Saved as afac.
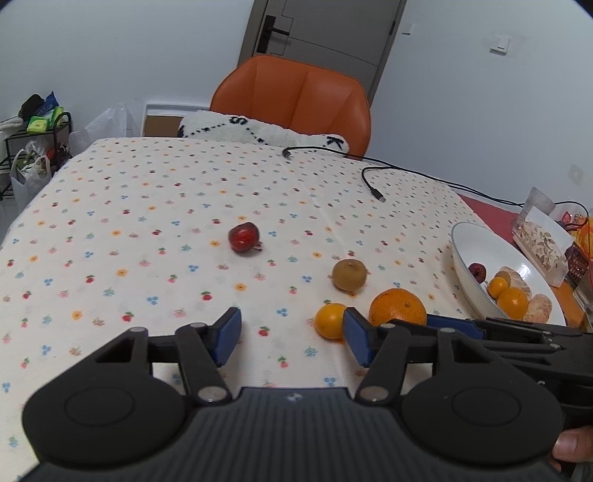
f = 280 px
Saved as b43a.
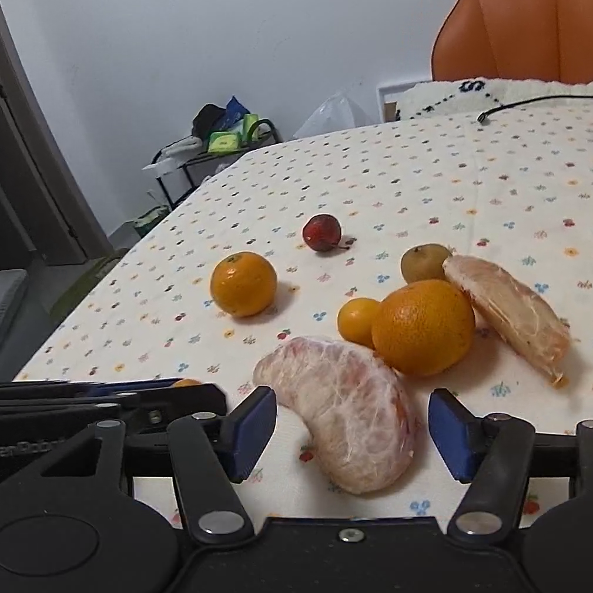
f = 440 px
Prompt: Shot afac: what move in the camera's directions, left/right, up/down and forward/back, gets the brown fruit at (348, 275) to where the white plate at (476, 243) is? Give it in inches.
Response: Right: 8.2 inches, up: 1.1 inches, forward: 4.3 inches.

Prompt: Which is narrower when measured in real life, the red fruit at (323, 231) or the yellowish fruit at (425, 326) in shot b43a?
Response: The red fruit.

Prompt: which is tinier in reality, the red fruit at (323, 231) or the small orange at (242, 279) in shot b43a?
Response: The red fruit.

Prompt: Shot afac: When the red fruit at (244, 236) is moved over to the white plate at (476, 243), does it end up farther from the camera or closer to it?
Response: Farther.

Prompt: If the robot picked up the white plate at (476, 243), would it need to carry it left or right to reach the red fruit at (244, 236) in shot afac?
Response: Left.

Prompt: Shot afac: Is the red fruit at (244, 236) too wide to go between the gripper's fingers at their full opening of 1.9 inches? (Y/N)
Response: N.

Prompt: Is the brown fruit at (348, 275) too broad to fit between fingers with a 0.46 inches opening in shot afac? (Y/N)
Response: Y.

